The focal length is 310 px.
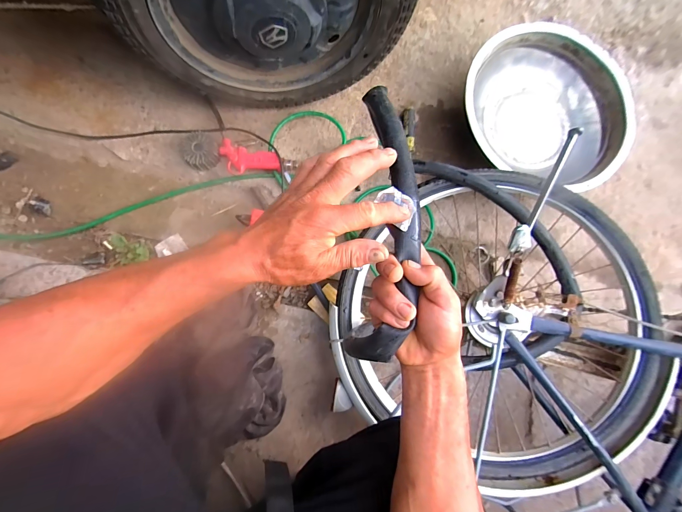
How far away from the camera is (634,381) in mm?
525

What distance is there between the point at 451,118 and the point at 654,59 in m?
0.630

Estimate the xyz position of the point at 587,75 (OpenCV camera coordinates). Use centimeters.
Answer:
(57.7, -42.2, 72.1)

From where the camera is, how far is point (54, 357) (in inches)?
8.67

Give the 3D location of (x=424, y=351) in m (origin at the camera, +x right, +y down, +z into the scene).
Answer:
(0.083, 0.094, 0.304)

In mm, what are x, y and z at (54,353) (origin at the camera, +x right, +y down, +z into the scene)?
(-204, 69, 220)

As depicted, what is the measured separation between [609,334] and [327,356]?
0.491 meters

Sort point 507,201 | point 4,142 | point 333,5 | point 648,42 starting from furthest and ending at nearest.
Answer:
point 648,42 > point 4,142 > point 507,201 > point 333,5

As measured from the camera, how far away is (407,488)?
304 mm

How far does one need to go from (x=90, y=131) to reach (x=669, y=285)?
137.2cm

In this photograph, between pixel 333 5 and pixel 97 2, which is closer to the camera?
pixel 97 2

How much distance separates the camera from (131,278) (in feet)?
0.816

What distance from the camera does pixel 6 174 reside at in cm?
62.0

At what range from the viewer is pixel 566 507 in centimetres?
65.9

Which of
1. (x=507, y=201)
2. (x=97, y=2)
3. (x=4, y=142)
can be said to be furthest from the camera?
(x=4, y=142)

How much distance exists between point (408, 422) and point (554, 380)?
588mm

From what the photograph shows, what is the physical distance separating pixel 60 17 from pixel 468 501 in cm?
106.8

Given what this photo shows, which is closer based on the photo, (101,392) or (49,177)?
(101,392)

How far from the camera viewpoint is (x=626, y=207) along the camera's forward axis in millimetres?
770

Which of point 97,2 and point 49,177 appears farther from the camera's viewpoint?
point 49,177

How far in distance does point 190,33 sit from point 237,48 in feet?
0.259

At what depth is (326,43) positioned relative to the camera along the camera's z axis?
541 millimetres

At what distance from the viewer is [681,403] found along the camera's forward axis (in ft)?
1.932
